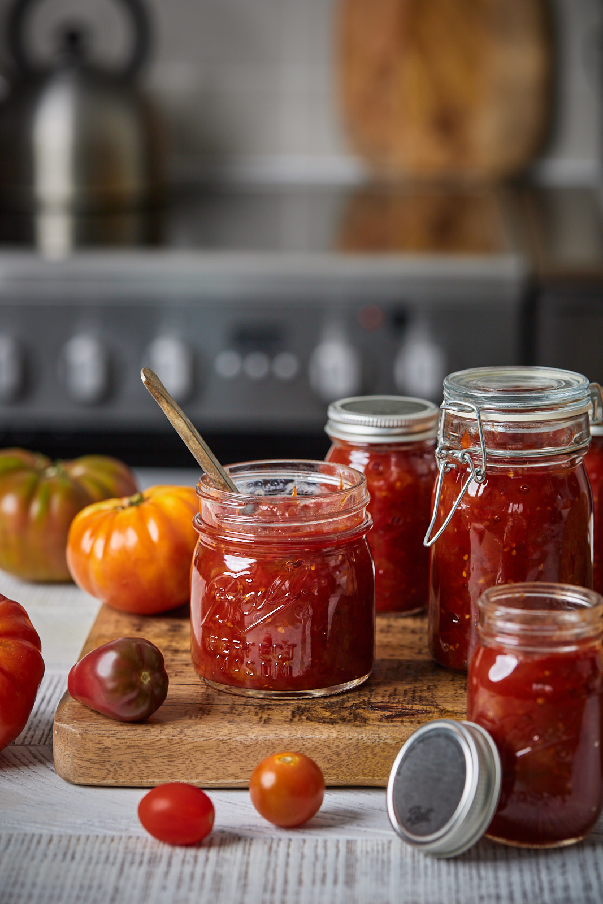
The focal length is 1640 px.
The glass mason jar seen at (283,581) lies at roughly 87.1 cm from the camera.
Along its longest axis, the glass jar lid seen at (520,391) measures 7.8 cm.
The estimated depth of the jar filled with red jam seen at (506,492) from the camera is 87.3 cm.
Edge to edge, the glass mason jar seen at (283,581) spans 9.8 cm.
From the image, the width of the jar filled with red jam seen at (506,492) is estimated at 8.4 cm.
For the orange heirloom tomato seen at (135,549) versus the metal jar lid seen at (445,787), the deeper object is the orange heirloom tomato.
